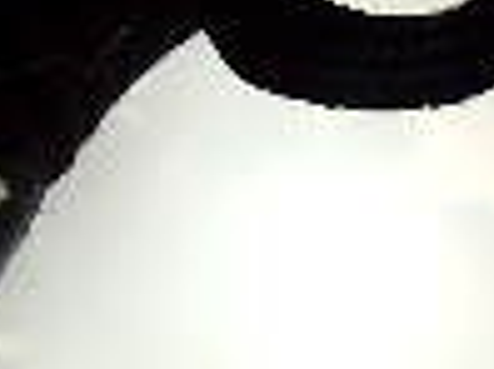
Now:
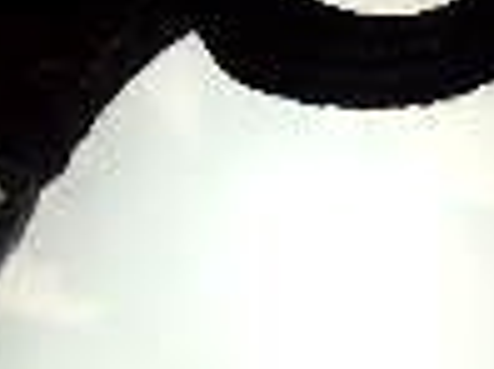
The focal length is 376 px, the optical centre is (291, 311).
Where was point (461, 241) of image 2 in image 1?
[487, 272]
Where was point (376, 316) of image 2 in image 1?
[378, 366]
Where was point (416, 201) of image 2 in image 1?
[434, 221]
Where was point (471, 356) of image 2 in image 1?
out of view
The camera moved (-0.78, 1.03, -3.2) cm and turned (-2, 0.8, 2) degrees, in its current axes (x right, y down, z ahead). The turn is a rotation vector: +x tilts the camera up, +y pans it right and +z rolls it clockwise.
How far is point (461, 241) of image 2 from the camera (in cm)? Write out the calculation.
In image 1: (487, 272)
Lens distortion: too large to triangulate
Depth by eye ≈ 15.7 cm
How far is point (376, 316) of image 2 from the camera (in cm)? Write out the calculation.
In image 1: (378, 366)
Lens distortion: small
Corrected for the turn = (378, 366) rotated by (2, -0.8, -2) degrees = (374, 350)
Shift in y = 350 - 316 = 34 px
Pixels from centre = 350 - 311 = 39 px
Depth = (focal length * move down - pixels from centre * move ahead) / shift = (376 * 1.03 - 39 * (-3.2)) / 34 = (387.28 - (-124.8)) / 34 = 512.08 / 34 = 15.1 cm
